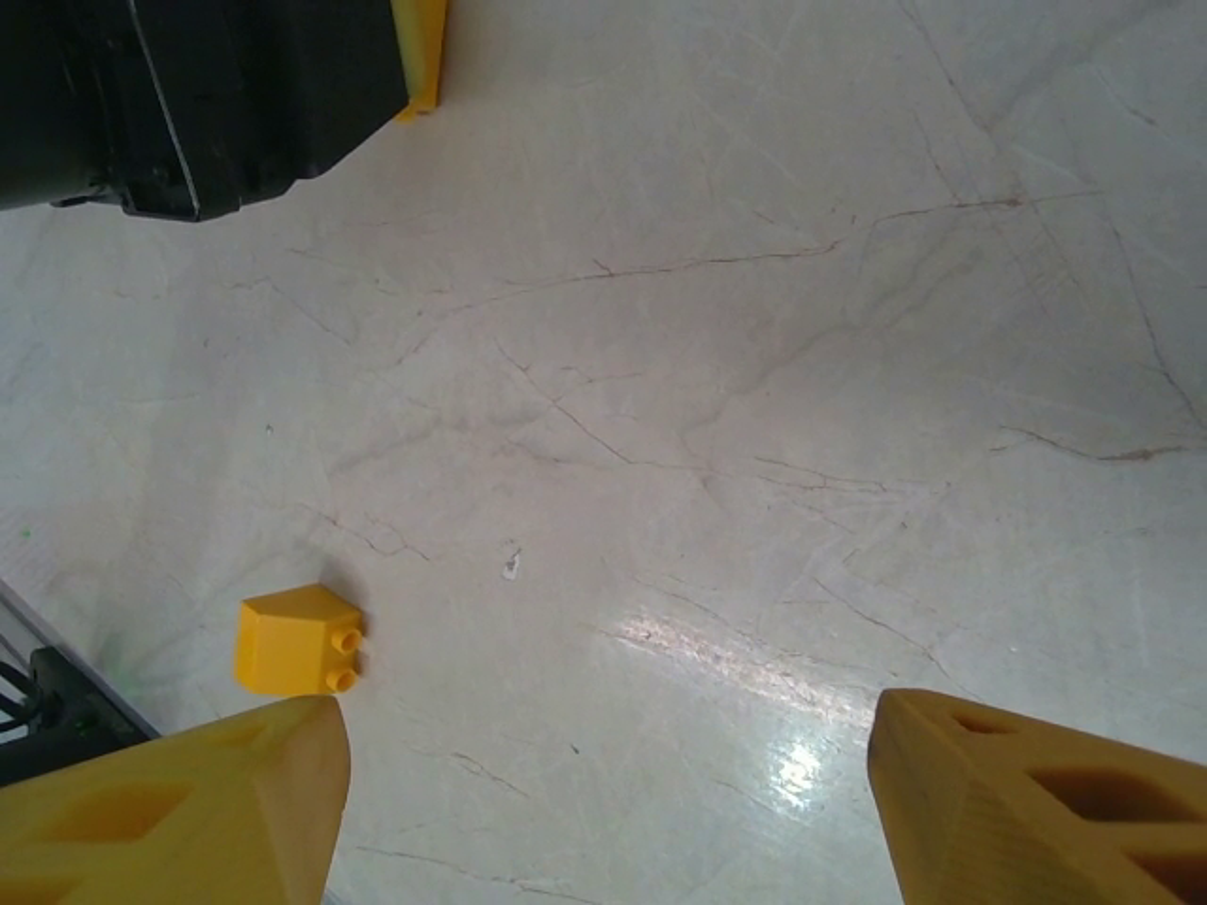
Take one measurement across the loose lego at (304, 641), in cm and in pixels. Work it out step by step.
Physical size ≈ 4.3 cm
Edge pixels: (236, 641), (363, 641)
Size in the image = 363 - 236 = 127 px
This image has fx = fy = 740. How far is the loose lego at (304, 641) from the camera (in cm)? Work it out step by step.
Distance from the camera = focal length * physical size / size in the image = 740 * 4.3 / 127 = 25.1 cm
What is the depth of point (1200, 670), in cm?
13.2
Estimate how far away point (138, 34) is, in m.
0.132
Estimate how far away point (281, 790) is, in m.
0.076
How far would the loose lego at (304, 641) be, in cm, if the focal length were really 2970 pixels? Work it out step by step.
Distance from the camera = focal length * physical size / size in the image = 2970 * 4.3 / 127 = 100.6 cm
